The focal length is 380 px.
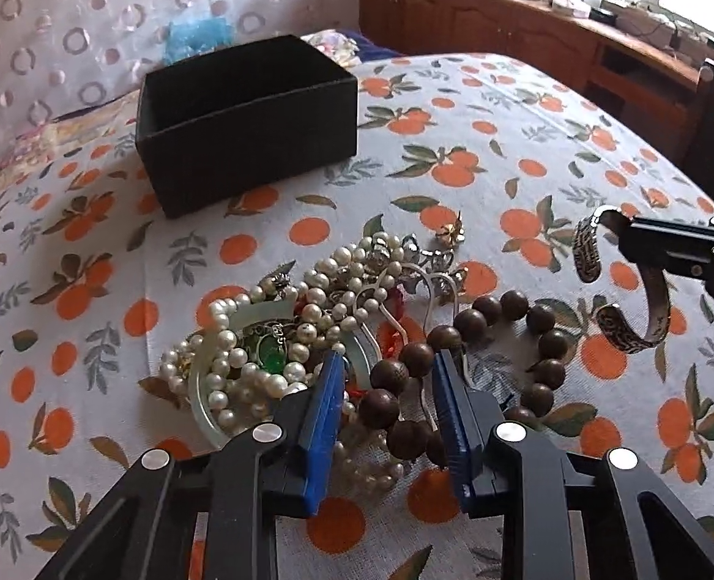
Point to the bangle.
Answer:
(629, 280)

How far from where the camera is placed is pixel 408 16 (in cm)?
151.7

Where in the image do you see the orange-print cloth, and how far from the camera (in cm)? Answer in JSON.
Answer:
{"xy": [513, 145], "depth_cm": 24.7}

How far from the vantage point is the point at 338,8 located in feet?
5.669

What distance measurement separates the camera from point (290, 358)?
135 mm

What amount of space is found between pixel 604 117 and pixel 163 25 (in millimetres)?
2030

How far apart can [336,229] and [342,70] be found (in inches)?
3.87

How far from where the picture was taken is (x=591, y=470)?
6.4cm

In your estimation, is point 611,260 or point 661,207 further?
point 661,207

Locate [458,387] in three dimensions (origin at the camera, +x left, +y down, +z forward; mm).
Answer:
(-26, 26, 93)

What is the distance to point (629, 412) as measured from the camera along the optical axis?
128 millimetres

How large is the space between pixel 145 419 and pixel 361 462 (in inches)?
3.58

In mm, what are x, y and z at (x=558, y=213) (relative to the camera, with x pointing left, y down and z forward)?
(-123, -46, 203)

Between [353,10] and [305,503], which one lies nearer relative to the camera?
[305,503]

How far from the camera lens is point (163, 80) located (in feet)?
0.751

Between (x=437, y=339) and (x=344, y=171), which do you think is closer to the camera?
(x=437, y=339)

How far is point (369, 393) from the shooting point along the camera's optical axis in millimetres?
120

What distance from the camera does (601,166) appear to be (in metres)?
0.237

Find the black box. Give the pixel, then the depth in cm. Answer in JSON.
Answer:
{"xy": [246, 127], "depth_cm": 18.0}

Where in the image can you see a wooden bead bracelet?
(444, 340)

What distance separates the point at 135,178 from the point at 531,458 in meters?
0.281
